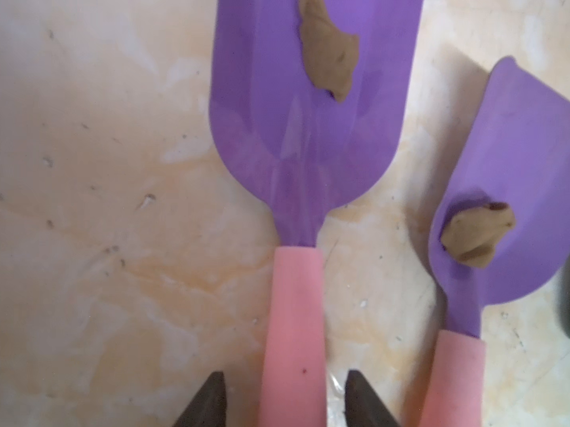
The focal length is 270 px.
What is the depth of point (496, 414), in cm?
13.1
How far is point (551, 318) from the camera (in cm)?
13.8
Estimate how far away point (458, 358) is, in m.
0.109
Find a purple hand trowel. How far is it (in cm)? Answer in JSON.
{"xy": [540, 157], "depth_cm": 11.6}
